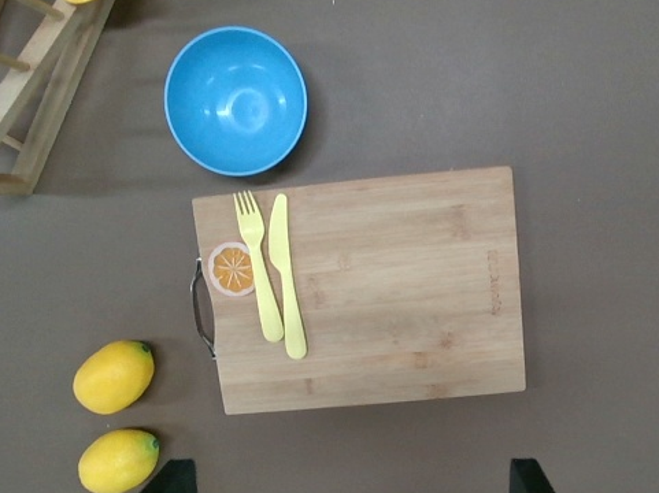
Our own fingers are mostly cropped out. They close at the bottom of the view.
Aligning with the orange at (229, 270). Lateral correction? Vertical correction (meters)? No need to be exact. Reply in plain English. Go 0.16 m left and 0.03 m up.
tcp to the orange at (229, 270) along the approach axis, how far
In meters, please. No need to be exact. Reply in plain English. The orange at (229, 270): 0.39 m.
